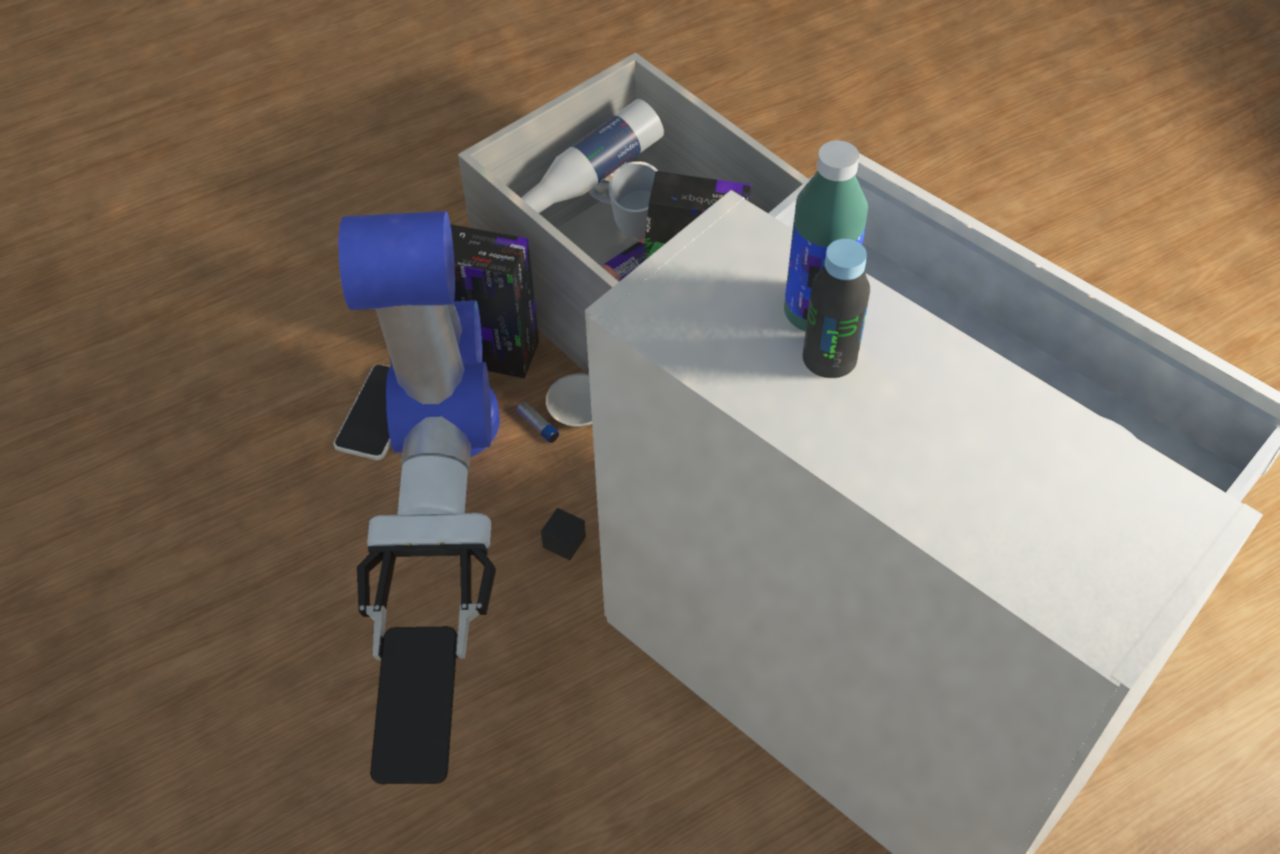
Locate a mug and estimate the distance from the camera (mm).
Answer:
(629,196), 1914 mm

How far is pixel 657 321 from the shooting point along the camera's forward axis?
1162 millimetres

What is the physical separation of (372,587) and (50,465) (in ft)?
1.52

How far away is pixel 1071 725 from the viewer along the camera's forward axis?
40.77 inches

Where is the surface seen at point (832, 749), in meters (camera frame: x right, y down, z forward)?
(0.193, 0.323, 1.377)

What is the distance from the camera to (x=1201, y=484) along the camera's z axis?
1.06 meters

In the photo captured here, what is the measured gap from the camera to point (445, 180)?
203.8cm

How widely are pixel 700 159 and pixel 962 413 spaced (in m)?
0.86

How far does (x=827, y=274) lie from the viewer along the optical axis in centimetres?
104.8

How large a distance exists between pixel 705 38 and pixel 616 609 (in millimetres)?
1078

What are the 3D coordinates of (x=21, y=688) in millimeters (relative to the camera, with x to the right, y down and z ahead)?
(-700, 296, 1559)

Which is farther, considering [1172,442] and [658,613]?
[658,613]

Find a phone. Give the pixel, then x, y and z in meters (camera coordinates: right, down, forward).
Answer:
(367,419), at (-0.350, -0.010, 1.768)

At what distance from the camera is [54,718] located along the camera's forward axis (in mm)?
1537

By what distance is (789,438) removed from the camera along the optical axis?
108.9cm

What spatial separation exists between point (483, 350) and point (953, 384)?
2.669ft

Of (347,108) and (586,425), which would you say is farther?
(347,108)

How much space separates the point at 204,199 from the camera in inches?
79.50

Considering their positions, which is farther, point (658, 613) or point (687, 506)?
point (658, 613)
